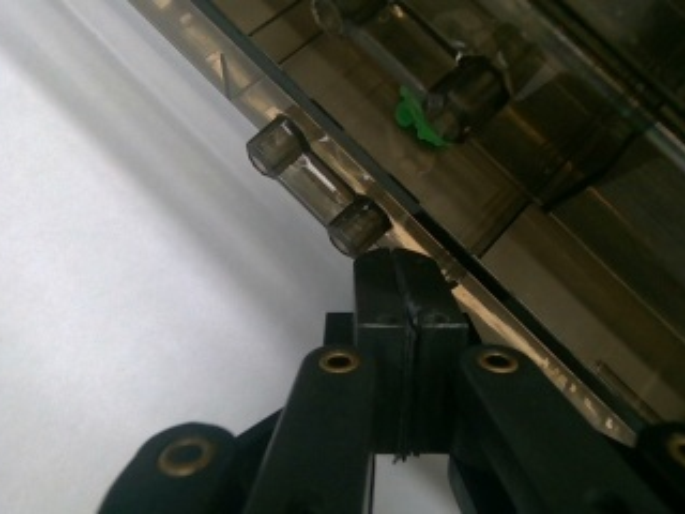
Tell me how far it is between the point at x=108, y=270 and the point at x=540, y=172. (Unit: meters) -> 0.095
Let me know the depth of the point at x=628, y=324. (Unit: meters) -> 0.110
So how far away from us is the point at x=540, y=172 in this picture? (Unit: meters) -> 0.082
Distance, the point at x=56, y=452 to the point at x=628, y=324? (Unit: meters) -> 0.132
